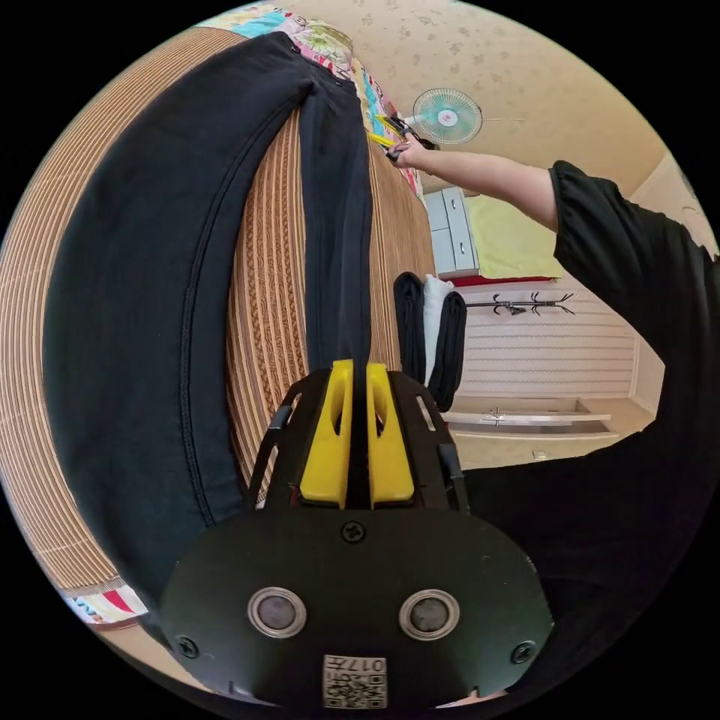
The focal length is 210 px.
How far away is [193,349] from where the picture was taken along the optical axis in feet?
0.529

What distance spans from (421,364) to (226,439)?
57.3 centimetres

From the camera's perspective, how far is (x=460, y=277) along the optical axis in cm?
219.3

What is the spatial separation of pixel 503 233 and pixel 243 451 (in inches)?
112.83

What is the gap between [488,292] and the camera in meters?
2.256

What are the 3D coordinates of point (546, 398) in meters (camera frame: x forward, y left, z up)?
(2.277, -2.558, -0.425)

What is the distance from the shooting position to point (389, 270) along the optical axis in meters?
0.600

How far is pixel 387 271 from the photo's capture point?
58.4 centimetres

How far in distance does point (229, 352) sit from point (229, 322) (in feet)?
0.118

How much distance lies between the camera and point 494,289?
87.04 inches

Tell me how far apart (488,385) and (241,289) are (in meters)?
3.133

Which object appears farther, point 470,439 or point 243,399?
point 470,439

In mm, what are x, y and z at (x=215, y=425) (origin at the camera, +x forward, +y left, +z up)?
(179, 150, -58)

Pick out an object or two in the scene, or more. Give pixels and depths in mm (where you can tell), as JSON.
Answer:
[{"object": "bamboo mat", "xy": [270, 300], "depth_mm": 267}, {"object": "wall-mounted coat rack", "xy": [519, 304], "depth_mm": 2070}, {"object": "grey drawer cabinet", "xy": [453, 229], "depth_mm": 1909}, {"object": "teal fan", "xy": [448, 115]}, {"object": "black long pants", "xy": [135, 300]}]

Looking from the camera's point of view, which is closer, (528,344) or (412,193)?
(412,193)

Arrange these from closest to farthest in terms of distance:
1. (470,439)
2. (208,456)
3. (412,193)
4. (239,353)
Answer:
1. (208,456)
2. (239,353)
3. (412,193)
4. (470,439)

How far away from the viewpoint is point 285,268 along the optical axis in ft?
0.932

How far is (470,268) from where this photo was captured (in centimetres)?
193.0
